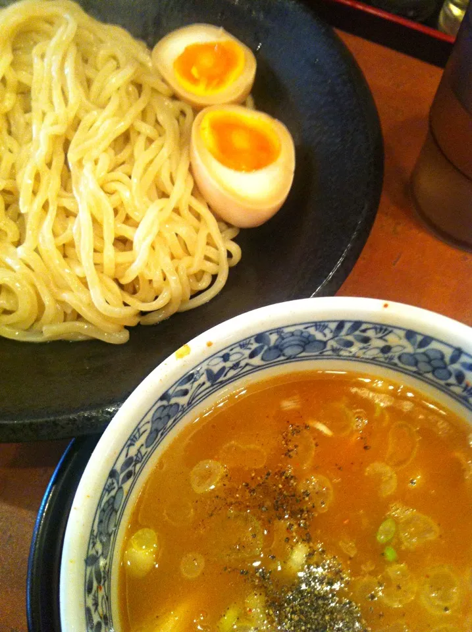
Ignore everything else; how wide is the soft-boiled egg half at [241, 163]? Give it in meters. 0.042
Check the length of the runny orange yolk at [239, 140]. Give it in meters. 0.034
Along the viewing direction, how far away is the soft-boiled egg half at [241, 163]? Give it in meters. 0.303
